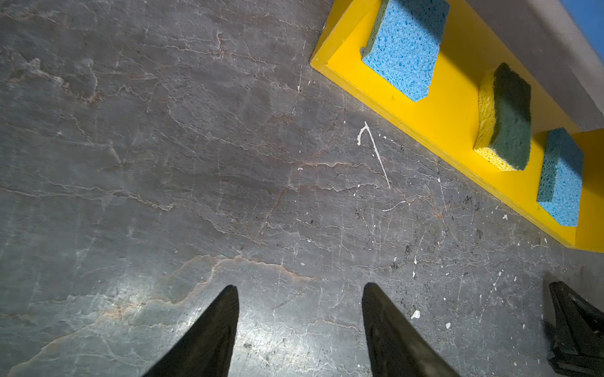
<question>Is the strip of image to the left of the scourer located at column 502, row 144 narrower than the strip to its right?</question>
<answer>no</answer>
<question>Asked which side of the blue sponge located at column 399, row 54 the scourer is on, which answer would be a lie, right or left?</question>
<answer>left</answer>
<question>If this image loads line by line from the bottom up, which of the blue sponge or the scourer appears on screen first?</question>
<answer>the scourer</answer>
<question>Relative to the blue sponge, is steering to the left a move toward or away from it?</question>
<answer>away from</answer>
